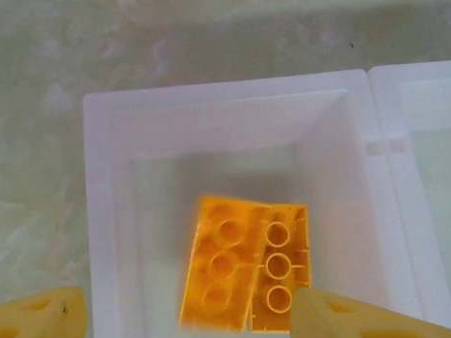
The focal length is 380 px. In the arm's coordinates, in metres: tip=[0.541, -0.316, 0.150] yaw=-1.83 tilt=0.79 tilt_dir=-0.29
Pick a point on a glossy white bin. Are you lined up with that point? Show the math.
Glossy white bin: at (104, 222)
Going straight down, the gripper lands at: (182, 277)
Offset right in the image ≈ -0.031 m
Offset up in the image ≈ 0.021 m
Image right, in the arm's axes = (cos(yaw), sin(yaw)) = (cos(-1.83), sin(-1.83)) = (-0.256, -0.967)
Image up, in the arm's axes = (-sin(yaw), cos(yaw)) = (0.967, -0.256)
Move = offset right × image right + offset up × image up = -0.031 × (-0.256, -0.967) + 0.021 × (0.967, -0.256) = (0.028, 0.025) m
New position = tip + move = (0.541, -0.316) + (0.028, 0.025) = (0.569, -0.291) m
Distance to move = √(0.028² + 0.025²) = 0.038 m
Lined up (within 0.02 m)? 0.038 ≥ 0.02, so no
